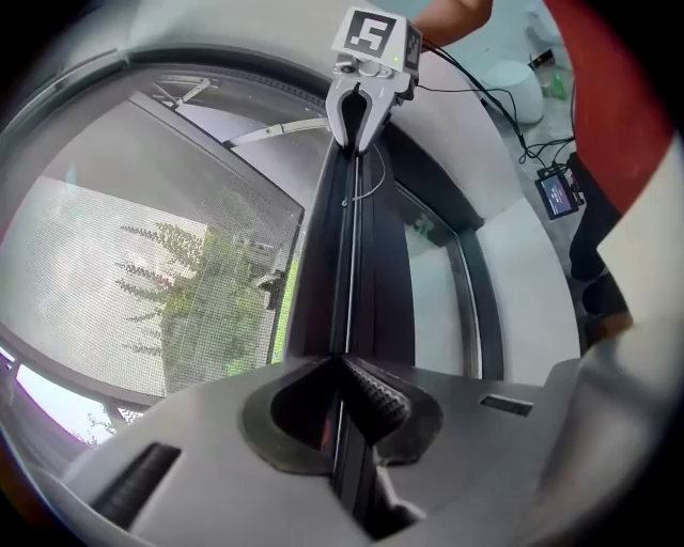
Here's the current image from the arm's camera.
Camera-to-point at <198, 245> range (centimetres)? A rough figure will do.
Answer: About 32 cm
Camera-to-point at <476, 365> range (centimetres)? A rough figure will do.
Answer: About 45 cm
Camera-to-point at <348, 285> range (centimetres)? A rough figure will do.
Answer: About 13 cm
